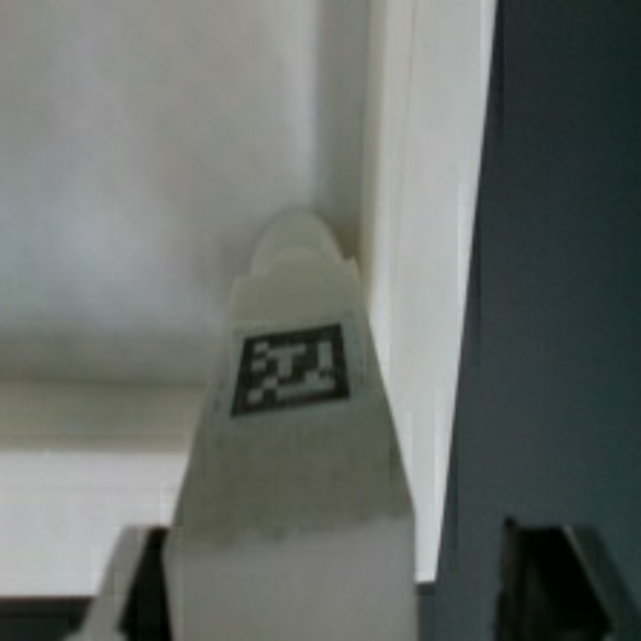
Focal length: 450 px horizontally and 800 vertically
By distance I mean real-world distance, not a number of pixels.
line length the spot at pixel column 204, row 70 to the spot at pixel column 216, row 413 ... 8.0 centimetres
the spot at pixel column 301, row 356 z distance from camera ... 8.6 centimetres
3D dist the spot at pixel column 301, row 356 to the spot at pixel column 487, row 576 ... 13.0 centimetres
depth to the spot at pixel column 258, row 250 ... 13.9 centimetres
